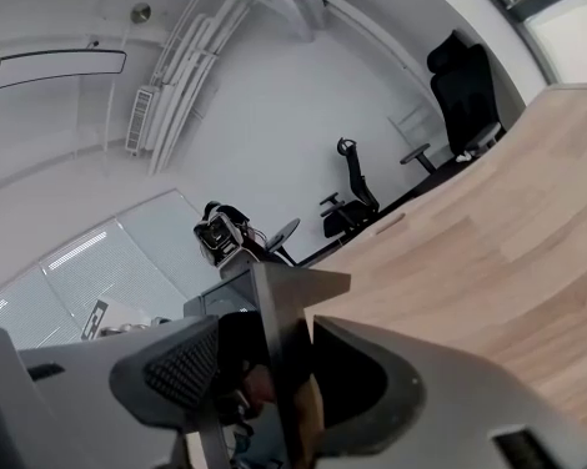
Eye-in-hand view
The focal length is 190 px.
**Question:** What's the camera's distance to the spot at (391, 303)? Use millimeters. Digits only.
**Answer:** 332

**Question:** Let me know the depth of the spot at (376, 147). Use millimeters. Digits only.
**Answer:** 1849

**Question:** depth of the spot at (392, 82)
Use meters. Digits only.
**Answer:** 1.472

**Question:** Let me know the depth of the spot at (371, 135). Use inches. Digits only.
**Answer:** 71.1

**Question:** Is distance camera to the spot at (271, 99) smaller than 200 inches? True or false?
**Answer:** True.

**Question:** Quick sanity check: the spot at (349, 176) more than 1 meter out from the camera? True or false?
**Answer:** True.

